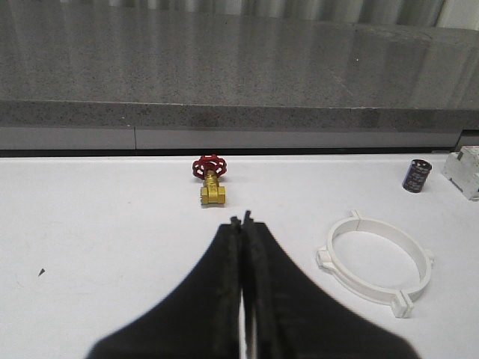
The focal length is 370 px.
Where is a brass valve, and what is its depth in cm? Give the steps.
Location: (208, 167)
Edges: (209, 155), (209, 203)
Span in pixels = 203 − 155 = 48 px
Real span ≈ 7.3 cm
Depth = focal length × real span ÷ span in pixels = 370 × 7.3 ÷ 48 = 56.3 cm
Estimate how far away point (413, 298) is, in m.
0.410
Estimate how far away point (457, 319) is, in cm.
39.7
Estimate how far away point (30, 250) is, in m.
0.429
